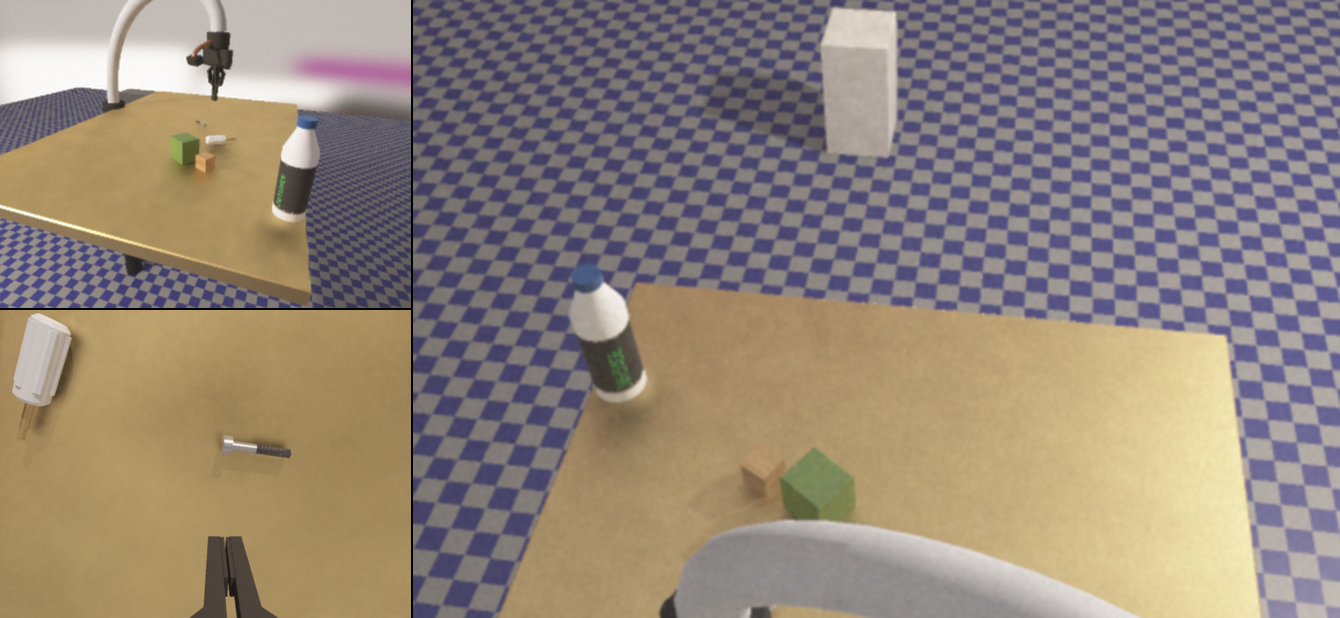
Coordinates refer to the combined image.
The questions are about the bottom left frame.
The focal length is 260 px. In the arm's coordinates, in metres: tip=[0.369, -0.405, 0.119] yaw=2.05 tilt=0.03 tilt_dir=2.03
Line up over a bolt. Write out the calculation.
Bolt: at (252, 448)
Spot straight below the gripper: (214, 478)
Gap right in the picture ≈ 0.028 m
Gap up in the picture ≈ 0.030 m
Picture right, in the arm's axes = (cos(yaw), sin(yaw)) = (cos(2.05), sin(2.05)) = (-0.461, 0.887)
Picture up, in the arm's axes = (-sin(yaw), cos(yaw)) = (-0.887, -0.461)
Move = gap right × picture right + gap up × picture up = 0.028 × (-0.461, 0.887) + 0.030 × (-0.887, -0.461) = (-0.040, 0.011) m
New position = tip + move = (0.369, -0.405) + (-0.040, 0.011) = (0.329, -0.394) m
Distance to move = √((-0.040)² + 0.011²) = 0.041 m
Lined up already (within 0.02 m)? 0.041 ≥ 0.02, so no
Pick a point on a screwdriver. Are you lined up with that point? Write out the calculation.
Screwdriver: at (39, 365)
Spot straight below the gripper: (214, 478)
Gap right in the picture ≈ -0.115 m
Gap up in the picture ≈ 0.090 m
Picture right, in the arm's axes = (cos(yaw), sin(yaw)) = (cos(2.05), sin(2.05)) = (-0.461, 0.887)
Picture up, in the arm's axes = (-sin(yaw), cos(yaw)) = (-0.887, -0.461)
Move = gap right × picture right + gap up × picture up = -0.115 × (-0.461, 0.887) + 0.090 × (-0.887, -0.461) = (-0.027, -0.143) m
New position = tip + move = (0.369, -0.405) + (-0.027, -0.143) = (0.342, -0.548) m
Distance to move = √((-0.027)² + (-0.143)²) = 0.146 m
Lined up (within 0.02 m)? 0.146 ≥ 0.02, so no
